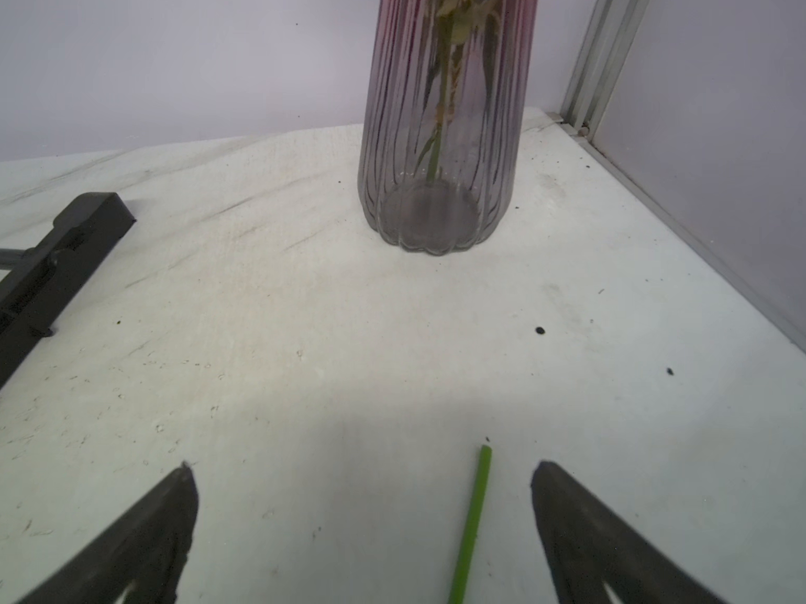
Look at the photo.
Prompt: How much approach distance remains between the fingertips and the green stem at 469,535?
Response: about 19 mm

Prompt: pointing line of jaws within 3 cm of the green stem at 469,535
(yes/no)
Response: no

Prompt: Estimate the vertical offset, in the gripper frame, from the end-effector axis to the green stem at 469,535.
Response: down by 54 mm

